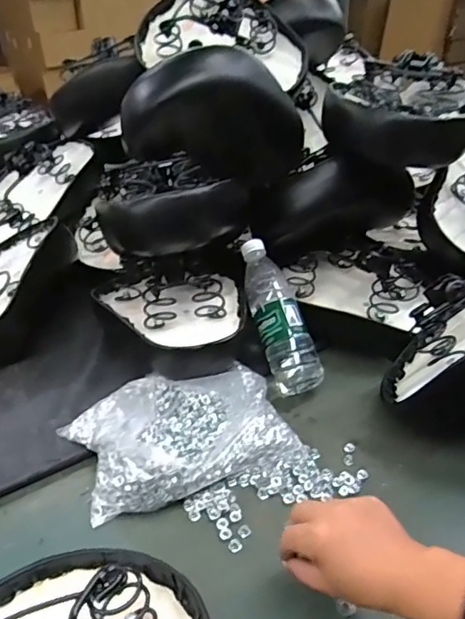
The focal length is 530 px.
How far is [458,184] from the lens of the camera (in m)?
0.792

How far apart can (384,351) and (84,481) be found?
435mm

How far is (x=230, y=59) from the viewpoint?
2.325ft

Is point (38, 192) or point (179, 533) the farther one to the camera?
point (38, 192)

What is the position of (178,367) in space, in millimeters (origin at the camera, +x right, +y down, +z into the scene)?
(-68, 74, 665)

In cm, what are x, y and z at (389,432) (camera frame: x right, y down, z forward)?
(18.9, 15.0, 62.2)

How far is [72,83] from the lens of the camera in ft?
3.279

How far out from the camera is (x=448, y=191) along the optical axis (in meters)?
0.805

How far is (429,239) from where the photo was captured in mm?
802

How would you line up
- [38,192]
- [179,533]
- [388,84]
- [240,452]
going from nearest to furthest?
[179,533], [240,452], [388,84], [38,192]

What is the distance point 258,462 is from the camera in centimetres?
59.1

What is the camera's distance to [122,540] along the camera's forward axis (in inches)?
20.71

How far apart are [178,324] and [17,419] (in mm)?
233

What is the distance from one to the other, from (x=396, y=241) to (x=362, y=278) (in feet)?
0.433

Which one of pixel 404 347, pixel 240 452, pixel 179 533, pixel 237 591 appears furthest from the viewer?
pixel 404 347

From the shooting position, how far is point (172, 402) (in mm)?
653

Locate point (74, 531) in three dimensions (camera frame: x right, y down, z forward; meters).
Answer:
(-0.164, 0.232, 0.538)

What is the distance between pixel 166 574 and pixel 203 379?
280mm

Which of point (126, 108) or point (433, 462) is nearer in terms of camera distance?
point (433, 462)

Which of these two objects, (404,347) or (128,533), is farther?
(404,347)

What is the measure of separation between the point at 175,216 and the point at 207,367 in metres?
0.190

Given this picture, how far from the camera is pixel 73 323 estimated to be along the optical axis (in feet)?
2.677

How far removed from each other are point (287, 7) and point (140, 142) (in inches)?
17.63
